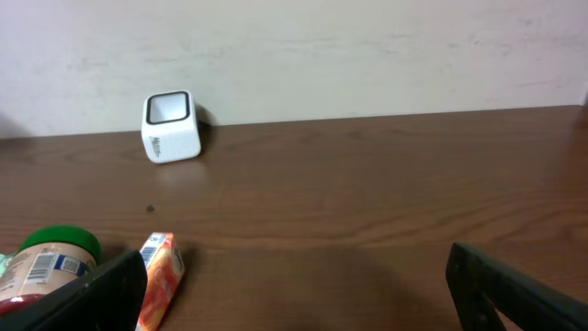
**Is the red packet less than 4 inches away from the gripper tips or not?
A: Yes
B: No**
B

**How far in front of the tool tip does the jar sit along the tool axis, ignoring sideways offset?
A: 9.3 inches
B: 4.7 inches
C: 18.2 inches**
B

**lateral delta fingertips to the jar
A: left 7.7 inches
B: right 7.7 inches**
A

